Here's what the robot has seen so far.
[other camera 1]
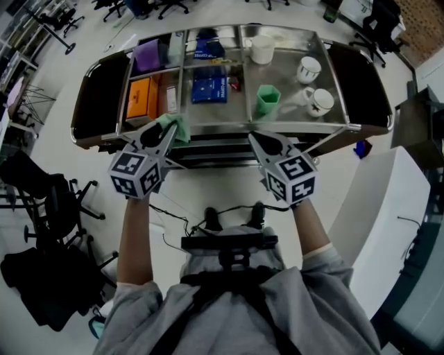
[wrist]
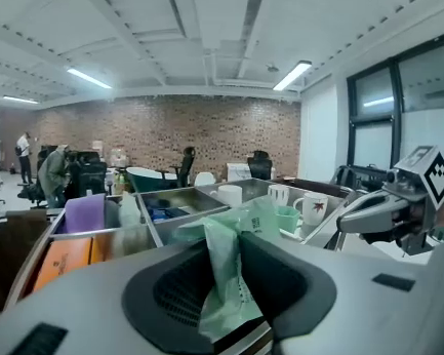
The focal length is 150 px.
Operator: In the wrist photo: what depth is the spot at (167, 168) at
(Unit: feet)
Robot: About 10.8 ft.
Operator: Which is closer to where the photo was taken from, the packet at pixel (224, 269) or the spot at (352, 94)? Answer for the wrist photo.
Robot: The packet at pixel (224, 269).
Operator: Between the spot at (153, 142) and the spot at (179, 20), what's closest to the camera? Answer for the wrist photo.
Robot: The spot at (179, 20).
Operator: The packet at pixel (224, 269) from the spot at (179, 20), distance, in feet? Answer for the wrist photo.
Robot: About 6.9 ft.
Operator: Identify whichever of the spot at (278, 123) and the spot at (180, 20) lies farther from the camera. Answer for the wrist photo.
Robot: The spot at (278, 123).
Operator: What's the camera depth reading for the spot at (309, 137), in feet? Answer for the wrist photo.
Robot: About 10.9 ft.
